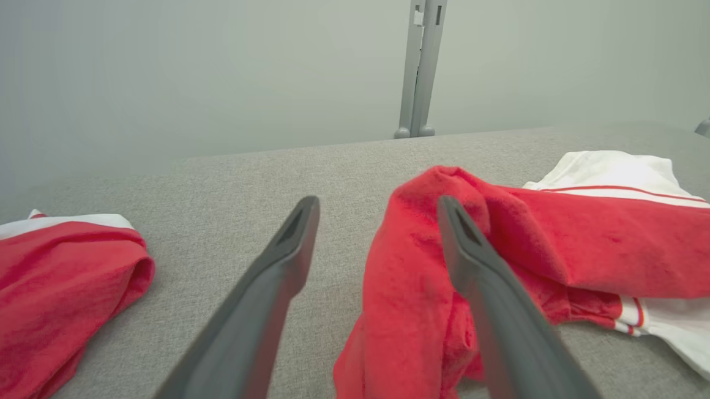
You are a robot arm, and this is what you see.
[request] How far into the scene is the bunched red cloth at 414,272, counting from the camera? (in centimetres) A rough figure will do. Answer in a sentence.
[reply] The camera is 13 centimetres from the bunched red cloth at 414,272.
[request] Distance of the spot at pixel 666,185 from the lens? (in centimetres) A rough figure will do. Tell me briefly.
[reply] Approximately 23 centimetres.
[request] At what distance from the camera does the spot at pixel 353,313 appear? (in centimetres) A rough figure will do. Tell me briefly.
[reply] Looks like 20 centimetres.
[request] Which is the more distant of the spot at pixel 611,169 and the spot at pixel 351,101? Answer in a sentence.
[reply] The spot at pixel 351,101 is more distant.
